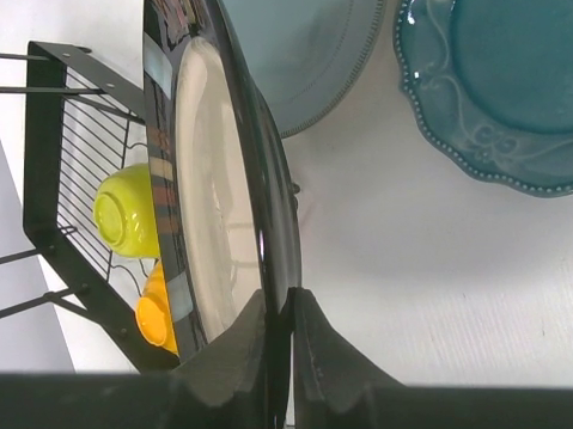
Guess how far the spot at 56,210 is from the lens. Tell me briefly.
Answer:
Close to 70.1 cm.
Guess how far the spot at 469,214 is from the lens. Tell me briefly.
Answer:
Close to 33.4 cm.
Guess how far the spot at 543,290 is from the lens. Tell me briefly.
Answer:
Close to 31.1 cm.
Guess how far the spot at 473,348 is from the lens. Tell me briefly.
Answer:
Close to 35.0 cm.
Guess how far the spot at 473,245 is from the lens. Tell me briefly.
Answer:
Close to 33.6 cm.
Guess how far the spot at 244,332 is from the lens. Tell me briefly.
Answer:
Close to 10.0 cm.
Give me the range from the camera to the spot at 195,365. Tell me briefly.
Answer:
Depth: 8.2 cm.
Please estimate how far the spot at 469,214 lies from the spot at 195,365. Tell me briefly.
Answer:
Close to 29.3 cm.
